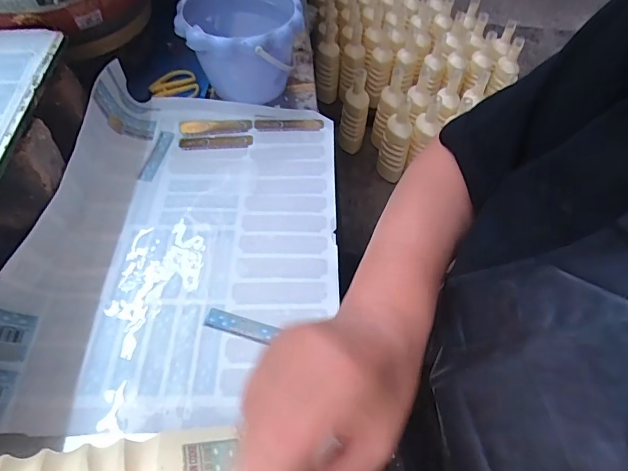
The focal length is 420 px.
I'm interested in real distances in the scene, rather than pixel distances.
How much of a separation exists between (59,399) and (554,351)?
386 millimetres

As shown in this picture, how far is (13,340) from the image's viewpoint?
1.273 ft

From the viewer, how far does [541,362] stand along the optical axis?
0.211 metres

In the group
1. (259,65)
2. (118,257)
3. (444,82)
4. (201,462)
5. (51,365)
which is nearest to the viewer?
(201,462)

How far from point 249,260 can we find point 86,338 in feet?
0.544

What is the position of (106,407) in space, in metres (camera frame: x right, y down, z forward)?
(-0.176, 0.146, 0.366)

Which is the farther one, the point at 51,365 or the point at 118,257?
the point at 118,257

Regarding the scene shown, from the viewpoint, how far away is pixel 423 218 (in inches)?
12.46

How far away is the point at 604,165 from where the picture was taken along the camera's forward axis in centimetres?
20.4

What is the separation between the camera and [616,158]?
200 millimetres

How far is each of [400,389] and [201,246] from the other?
0.303 metres

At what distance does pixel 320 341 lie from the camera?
0.204 m

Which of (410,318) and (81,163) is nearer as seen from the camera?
(410,318)

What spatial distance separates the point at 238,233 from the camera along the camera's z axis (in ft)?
1.532

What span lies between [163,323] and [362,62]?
1.186 m

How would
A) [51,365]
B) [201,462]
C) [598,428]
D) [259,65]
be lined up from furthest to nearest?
[259,65] → [51,365] → [201,462] → [598,428]

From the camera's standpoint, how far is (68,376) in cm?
38.2

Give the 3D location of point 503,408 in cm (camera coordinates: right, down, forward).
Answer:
(10.6, 9.7, 22.7)

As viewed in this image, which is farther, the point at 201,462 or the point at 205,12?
the point at 205,12

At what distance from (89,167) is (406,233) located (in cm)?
36.9

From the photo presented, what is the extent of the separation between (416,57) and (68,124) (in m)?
1.173

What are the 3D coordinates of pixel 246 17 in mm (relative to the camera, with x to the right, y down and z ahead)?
(-94, -308, 594)

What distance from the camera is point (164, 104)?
1.876 feet
